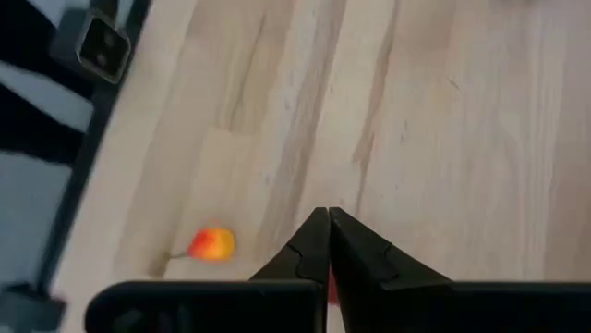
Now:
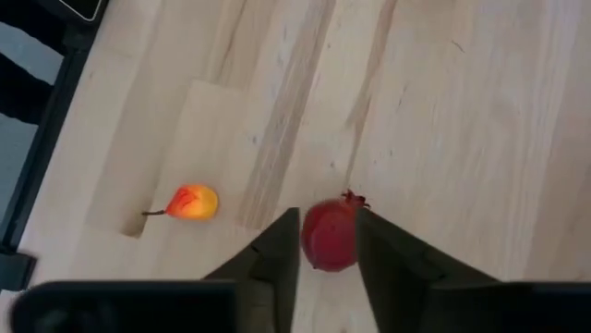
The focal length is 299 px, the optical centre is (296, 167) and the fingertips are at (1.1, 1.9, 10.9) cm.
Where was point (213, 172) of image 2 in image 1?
[230, 213]
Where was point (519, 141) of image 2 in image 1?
[520, 170]
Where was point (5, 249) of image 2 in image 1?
[38, 296]
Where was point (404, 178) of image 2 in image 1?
[410, 209]
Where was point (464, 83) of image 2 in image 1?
[462, 118]
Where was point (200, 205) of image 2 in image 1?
[218, 247]
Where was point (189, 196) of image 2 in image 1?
[208, 239]
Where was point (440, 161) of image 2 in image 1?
[445, 192]
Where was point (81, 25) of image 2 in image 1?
[106, 87]
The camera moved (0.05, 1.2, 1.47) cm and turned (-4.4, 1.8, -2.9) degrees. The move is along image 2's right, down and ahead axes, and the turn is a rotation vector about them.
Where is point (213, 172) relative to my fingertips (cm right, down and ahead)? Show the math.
Same point in image 1: (230, 213)
Lens distortion: small
With the camera's turn undone = (230, 213) rotated by (4.4, -1.8, 2.9) degrees = (219, 186)
Disparity in y = 186 - 172 = 14 px
Pixels from centre = 186 - 167 = 19 px
Depth = (focal length * move down - pixels from centre * move ahead) / disparity = (299 * 1.2 - 19 * 1.47) / 14 = (358.8 - 27.93) / 14 = 330.87 / 14 = 23.6 cm
Right of the camera = (x - centre x) * depth / focal length = (213 - 296) * 23.6 / 299 = -6.6 cm
Down from the camera = (y - centre y) * depth / focal length = (172 - 167) * 23.6 / 299 = 0.4 cm
Offset = (right, down, depth) - fingertips = (-6.6, 0.4, 23.6) - (1.1, 1.9, 10.9) = (-7.7, -1.5, 12.7) cm
Between the fingers? no
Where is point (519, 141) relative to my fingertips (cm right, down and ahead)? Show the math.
Same point in image 1: (520, 170)
Lens distortion: small
With the camera's turn undone = (520, 170) rotated by (4.4, -1.8, 2.9) degrees = (506, 158)
Disparity in y = 158 - 141 = 17 px
Pixels from centre = 158 - 167 = -9 px
Depth = (focal length * move down - pixels from centre * move ahead) / disparity = (299 * 1.2 - (-9) * 1.47) / 17 = (358.8 - (-13.23)) / 17 = 372.03 / 17 = 21.9 cm
Right of the camera ≈ 16.6 cm
Down from the camera ≈ -2.0 cm
Offset = (right, down, depth) - fingertips = (16.6, -2.0, 21.9) - (1.1, 1.9, 10.9) = (15.5, -3.9, 11.0) cm
Between the fingers? no
